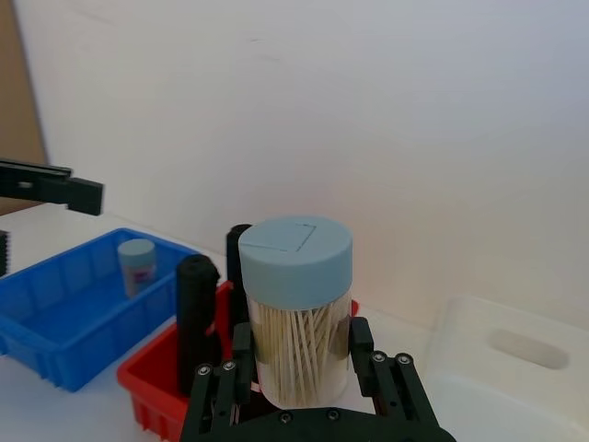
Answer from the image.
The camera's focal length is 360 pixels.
| the spot at pixel (x=46, y=98) z distance from camera | 76.3 centimeters |
| measured depth of the spot at pixel (x=342, y=285) | 13.9 centimeters |
| the spot at pixel (x=487, y=98) vs the spot at pixel (x=132, y=239) farther | the spot at pixel (x=132, y=239) |
